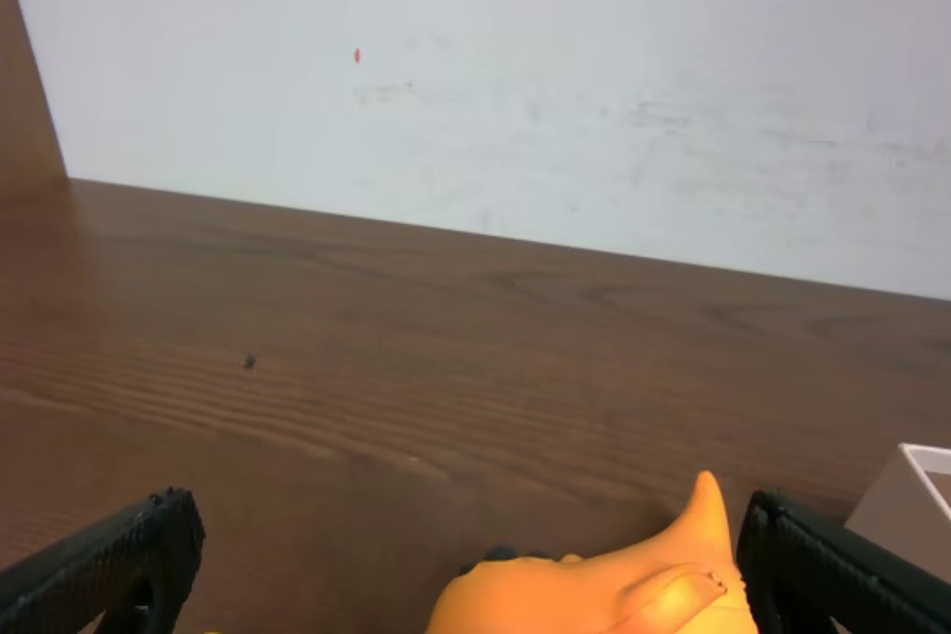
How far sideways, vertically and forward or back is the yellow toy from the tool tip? right 6.8cm, down 9.3cm, forward 6.1cm
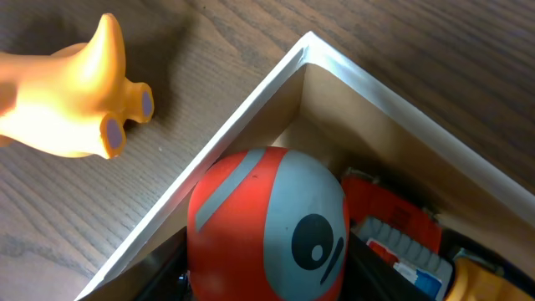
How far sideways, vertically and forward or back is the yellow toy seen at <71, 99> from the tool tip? left 9.6cm, up 3.9cm, forward 5.8cm
